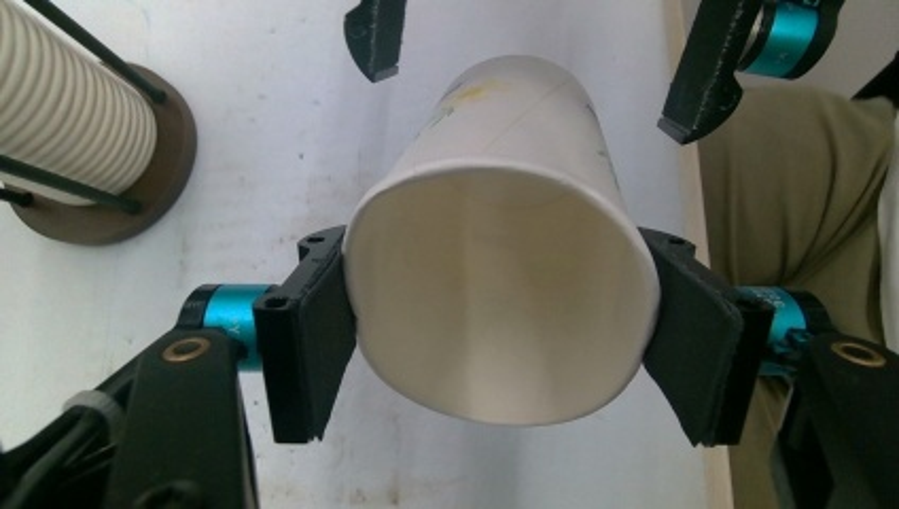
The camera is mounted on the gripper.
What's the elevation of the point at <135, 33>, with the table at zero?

0.000 m.

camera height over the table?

0.227 m.

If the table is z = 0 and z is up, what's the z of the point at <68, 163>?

0.048 m.

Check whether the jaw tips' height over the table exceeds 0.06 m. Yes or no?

Yes.

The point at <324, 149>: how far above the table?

0.000 m.

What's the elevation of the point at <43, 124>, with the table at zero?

0.068 m.

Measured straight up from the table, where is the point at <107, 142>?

0.039 m.

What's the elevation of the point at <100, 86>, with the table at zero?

0.050 m.

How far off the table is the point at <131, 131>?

0.029 m.

